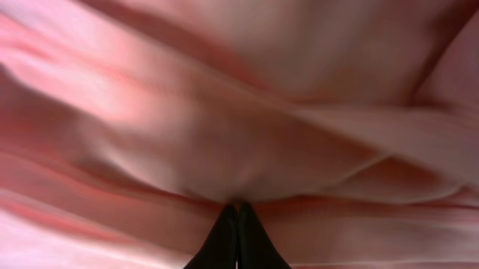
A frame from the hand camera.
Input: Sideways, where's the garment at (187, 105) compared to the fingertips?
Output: I'd say 1.8 cm left.
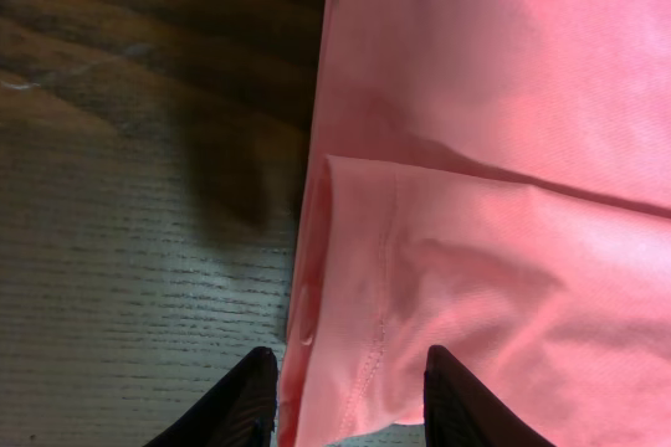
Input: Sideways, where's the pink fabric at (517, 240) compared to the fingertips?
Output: I'd say 5.9 cm right.
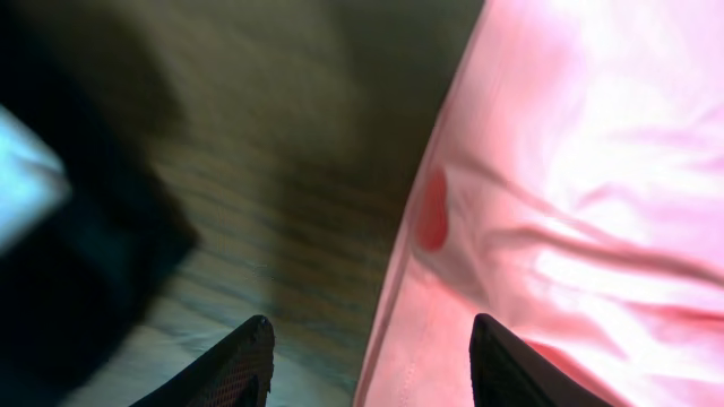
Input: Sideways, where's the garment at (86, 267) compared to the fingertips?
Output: I'd say 8.8 cm left.
